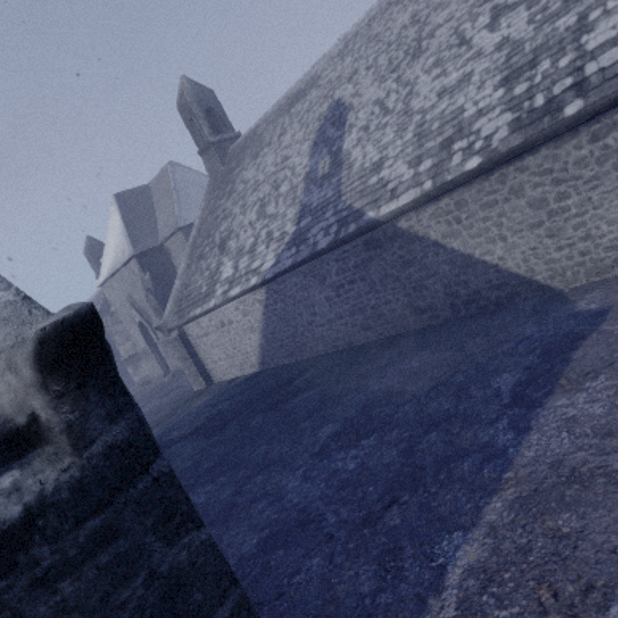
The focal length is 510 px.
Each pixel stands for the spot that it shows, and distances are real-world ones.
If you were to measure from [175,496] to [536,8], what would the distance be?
11.2m

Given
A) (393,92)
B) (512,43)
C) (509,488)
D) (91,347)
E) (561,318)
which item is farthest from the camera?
(393,92)

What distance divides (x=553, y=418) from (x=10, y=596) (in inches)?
208

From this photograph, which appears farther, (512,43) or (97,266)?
(97,266)

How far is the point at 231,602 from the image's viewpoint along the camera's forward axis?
3184mm

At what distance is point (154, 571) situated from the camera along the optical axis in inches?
117

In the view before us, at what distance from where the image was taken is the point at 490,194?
32.4ft

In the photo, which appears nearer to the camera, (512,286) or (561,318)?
(561,318)

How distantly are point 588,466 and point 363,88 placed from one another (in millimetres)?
13140

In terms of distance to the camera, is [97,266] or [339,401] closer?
[339,401]

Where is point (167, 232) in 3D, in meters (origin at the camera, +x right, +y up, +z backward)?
(-8.32, 4.58, -30.37)

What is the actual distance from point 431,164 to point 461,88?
1844 millimetres

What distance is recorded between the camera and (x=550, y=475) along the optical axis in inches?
190

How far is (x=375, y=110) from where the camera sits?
13743 millimetres

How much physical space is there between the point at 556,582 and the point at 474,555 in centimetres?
80

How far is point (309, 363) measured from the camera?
15525 millimetres

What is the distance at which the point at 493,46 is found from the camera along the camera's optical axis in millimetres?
10533

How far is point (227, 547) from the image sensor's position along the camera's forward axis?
694cm

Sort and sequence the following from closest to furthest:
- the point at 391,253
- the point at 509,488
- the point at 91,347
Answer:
the point at 91,347, the point at 509,488, the point at 391,253

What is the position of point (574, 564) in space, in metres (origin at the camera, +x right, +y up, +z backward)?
(1.98, -1.89, -3.75)

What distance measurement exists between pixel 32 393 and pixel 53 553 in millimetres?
832

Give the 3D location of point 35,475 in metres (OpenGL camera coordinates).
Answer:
(-1.45, -0.88, -2.79)

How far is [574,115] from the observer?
8106mm
